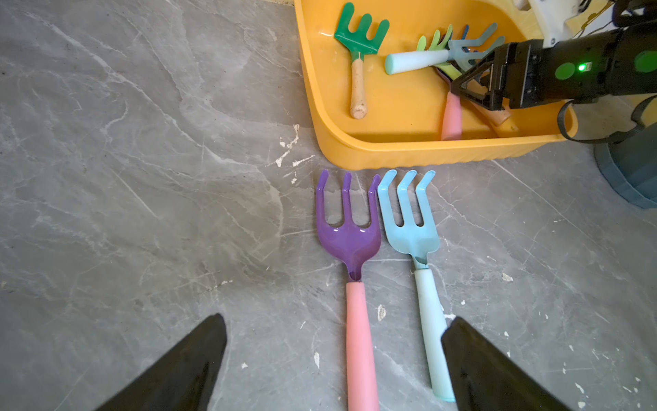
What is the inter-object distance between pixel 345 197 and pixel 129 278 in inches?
8.15

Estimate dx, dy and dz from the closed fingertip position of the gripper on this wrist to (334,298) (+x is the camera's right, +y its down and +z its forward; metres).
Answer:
(0.004, 0.039, 0.127)

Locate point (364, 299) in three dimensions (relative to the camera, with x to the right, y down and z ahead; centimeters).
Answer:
(3.2, 8.6, 21.2)

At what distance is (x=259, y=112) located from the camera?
0.278 meters

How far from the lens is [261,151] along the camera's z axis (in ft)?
0.852

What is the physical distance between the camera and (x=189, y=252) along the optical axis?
20.8cm

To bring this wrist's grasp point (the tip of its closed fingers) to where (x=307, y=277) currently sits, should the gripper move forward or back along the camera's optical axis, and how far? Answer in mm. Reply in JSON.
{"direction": "forward", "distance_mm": 128}

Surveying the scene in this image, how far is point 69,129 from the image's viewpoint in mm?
221

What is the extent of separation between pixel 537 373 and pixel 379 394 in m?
0.177

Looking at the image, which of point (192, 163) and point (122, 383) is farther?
point (192, 163)

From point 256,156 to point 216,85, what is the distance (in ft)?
0.337

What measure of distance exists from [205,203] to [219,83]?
5.74 inches

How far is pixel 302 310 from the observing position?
212 mm

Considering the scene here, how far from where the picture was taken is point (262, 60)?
1.010 ft

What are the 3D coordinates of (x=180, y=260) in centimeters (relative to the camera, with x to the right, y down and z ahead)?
(-13.3, 5.1, 20.4)

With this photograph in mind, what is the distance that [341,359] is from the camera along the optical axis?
0.205 meters

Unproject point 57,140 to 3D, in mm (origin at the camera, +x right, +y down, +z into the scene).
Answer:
(-256, -52, 215)

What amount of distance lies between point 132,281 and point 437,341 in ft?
0.888

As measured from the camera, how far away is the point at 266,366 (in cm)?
19.1

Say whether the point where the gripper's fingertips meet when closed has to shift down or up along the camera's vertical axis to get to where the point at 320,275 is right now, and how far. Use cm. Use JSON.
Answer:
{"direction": "down", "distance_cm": 2.0}

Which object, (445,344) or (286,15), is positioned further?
(286,15)

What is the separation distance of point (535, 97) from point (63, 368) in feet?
1.480

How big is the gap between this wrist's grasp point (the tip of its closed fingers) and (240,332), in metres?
0.138

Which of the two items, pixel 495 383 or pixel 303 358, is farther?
pixel 303 358

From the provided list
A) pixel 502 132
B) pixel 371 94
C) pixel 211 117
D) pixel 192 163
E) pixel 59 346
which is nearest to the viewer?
pixel 59 346

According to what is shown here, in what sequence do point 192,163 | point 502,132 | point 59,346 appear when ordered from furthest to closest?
point 502,132 > point 192,163 > point 59,346

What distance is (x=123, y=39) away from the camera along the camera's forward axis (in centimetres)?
26.9
